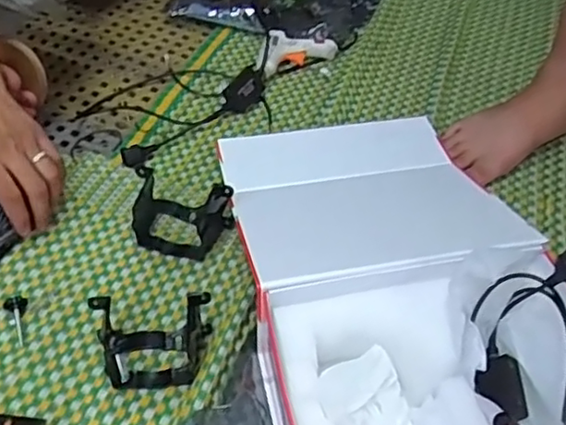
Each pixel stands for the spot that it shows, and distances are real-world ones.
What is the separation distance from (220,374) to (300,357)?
0.101m

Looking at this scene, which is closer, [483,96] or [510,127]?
[510,127]

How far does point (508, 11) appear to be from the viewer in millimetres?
1104

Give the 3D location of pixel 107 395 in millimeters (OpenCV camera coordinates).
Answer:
(-163, 170, 607)

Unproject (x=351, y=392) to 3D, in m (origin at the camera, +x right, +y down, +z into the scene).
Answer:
(0.060, 0.157, 0.567)

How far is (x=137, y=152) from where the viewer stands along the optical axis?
80.7 centimetres

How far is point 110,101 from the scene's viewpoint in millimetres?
901

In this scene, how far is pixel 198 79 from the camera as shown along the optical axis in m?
0.931

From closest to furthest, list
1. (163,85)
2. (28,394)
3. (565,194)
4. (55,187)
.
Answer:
(28,394) < (55,187) < (565,194) < (163,85)

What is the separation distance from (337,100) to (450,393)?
484mm

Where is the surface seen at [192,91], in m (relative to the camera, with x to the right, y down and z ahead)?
(-0.127, -0.171, 0.915)

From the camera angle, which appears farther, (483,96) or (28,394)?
(483,96)

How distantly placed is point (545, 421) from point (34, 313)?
0.490 meters

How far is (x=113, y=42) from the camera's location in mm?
992

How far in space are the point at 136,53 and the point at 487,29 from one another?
56.7 cm

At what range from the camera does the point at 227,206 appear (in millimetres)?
744

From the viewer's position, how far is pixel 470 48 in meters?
1.020

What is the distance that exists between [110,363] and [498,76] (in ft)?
2.314

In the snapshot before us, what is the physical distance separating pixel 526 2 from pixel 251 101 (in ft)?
1.838

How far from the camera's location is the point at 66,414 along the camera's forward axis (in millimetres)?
593

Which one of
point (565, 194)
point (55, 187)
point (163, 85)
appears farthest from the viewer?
point (163, 85)

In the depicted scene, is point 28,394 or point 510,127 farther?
point 510,127

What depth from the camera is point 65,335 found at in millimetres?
644
